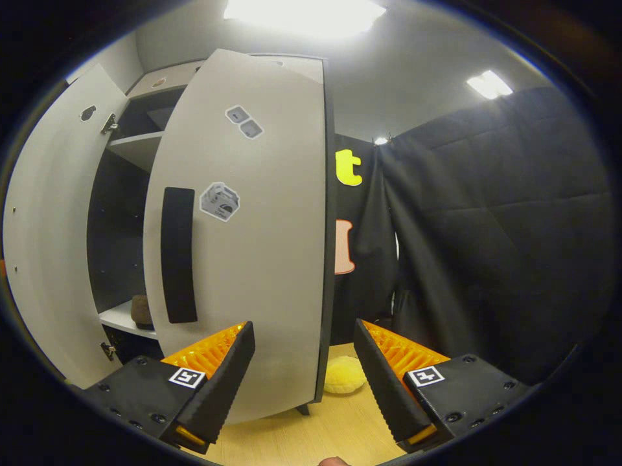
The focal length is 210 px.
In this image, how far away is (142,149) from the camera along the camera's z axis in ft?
1.01

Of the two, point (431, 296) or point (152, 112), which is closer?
point (152, 112)

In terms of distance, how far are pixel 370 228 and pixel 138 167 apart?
1321 mm

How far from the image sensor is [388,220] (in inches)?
54.14

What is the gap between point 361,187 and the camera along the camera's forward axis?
58.71 inches

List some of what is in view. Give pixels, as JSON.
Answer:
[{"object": "pale shelf", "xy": [124, 318]}, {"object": "dark vertical handle", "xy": [178, 255]}, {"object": "wooden floor", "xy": [335, 433]}]

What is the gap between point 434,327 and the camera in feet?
2.74

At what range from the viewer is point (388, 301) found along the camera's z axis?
1.19 metres

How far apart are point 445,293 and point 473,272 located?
0.640 feet

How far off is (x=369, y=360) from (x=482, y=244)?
3.167 feet

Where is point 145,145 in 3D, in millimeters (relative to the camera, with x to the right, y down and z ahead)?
(-342, -213, 293)

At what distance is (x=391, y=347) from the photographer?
0.10 meters

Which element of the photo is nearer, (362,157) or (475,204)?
(475,204)

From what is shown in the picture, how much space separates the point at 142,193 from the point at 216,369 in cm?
60.9

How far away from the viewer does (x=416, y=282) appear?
102.7 centimetres

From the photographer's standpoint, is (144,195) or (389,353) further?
(144,195)

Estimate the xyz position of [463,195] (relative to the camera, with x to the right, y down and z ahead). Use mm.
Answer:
(766, -217, 827)

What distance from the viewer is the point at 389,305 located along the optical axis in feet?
3.87
